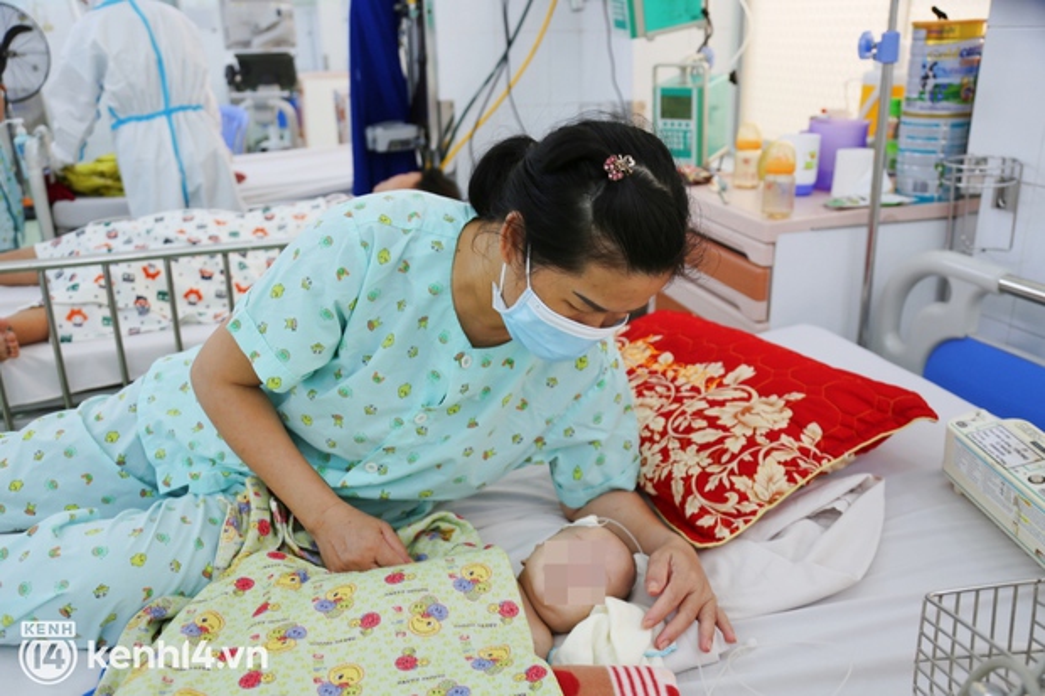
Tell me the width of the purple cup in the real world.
0.11 m

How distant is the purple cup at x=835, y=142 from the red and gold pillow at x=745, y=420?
0.87 m

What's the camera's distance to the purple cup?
2.37 m

